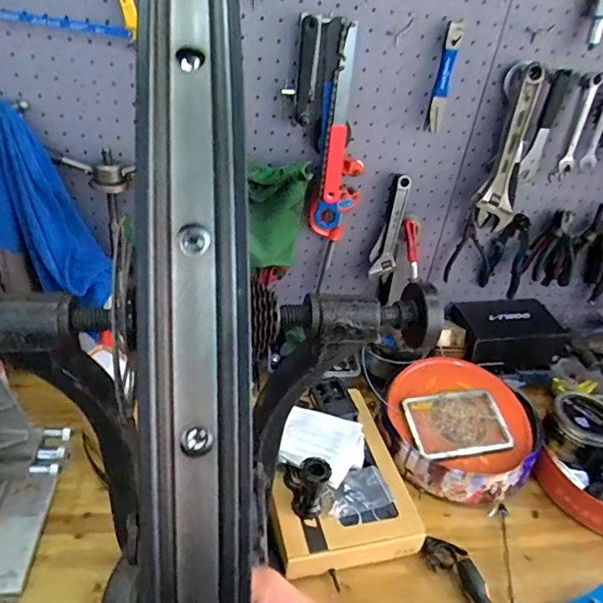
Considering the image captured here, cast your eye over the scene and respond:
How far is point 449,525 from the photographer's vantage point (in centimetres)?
84.9

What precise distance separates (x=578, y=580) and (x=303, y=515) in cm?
49.0

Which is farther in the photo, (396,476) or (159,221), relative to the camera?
(396,476)

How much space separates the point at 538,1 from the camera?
2.575 feet

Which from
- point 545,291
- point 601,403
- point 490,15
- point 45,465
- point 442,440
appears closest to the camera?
point 45,465

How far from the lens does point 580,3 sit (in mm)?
782

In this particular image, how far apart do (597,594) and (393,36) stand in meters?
0.932

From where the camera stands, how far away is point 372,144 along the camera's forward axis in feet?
3.027

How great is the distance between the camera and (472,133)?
92.1 cm

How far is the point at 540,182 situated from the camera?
982 mm

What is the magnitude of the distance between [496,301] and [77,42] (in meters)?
0.977

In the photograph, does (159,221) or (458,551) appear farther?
(458,551)

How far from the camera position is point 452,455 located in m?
0.888

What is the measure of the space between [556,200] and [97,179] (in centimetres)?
88.8

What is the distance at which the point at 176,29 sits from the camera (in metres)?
0.776

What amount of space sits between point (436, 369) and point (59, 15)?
0.905m

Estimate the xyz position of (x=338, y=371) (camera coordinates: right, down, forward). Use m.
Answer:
(0.083, 0.158, 1.114)

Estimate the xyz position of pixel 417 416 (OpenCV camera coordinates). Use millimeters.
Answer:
(221, 218, 935)

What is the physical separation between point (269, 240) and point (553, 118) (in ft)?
1.871

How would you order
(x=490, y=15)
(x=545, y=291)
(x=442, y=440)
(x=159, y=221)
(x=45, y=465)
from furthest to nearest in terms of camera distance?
(x=545, y=291) > (x=442, y=440) > (x=490, y=15) > (x=45, y=465) > (x=159, y=221)

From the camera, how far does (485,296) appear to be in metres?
1.166

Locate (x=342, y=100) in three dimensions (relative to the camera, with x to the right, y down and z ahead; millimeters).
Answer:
(69, -340, 832)

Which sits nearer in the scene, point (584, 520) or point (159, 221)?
point (159, 221)
